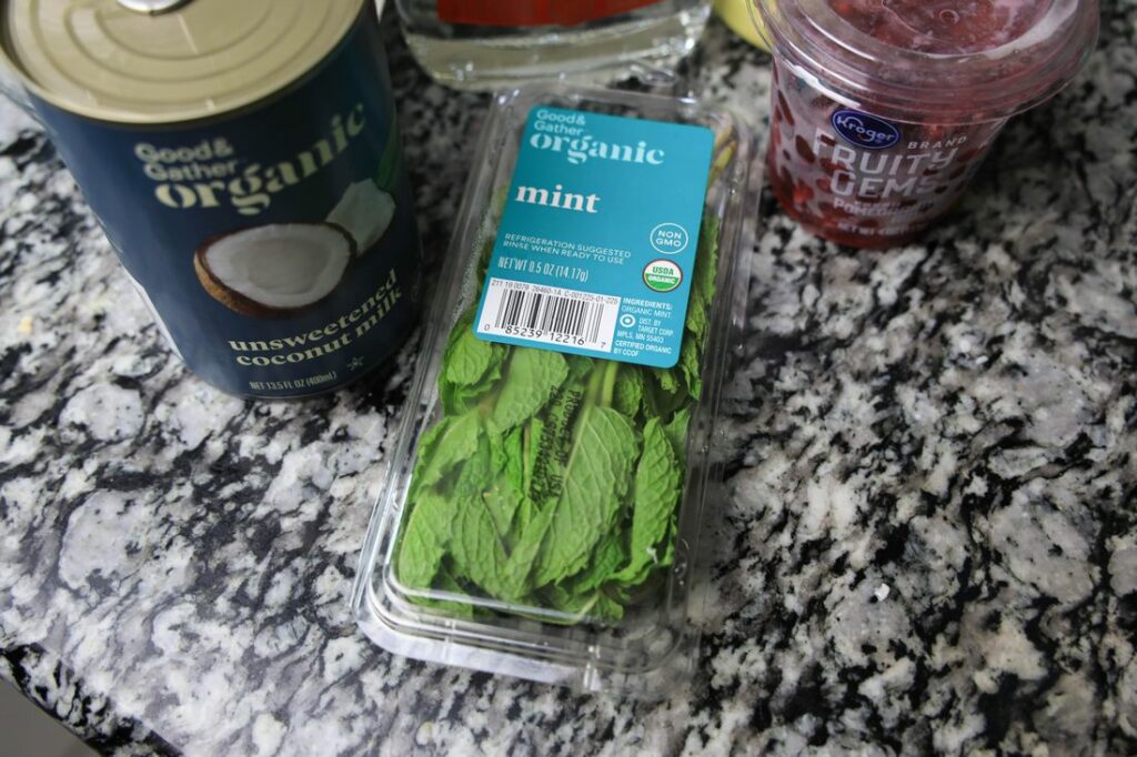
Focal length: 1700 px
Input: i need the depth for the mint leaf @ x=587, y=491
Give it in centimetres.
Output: 40.9cm
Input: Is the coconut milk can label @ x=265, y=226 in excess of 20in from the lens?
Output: nope
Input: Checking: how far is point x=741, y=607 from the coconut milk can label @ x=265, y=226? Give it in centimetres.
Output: 14.9cm
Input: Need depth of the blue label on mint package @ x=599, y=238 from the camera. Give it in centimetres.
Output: 44.3cm
